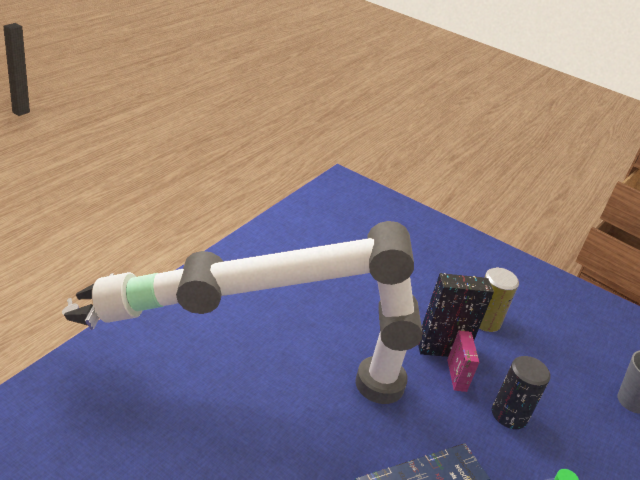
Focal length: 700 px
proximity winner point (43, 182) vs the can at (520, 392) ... the can at (520, 392)
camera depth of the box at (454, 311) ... 127.9 cm
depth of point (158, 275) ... 110.9 cm
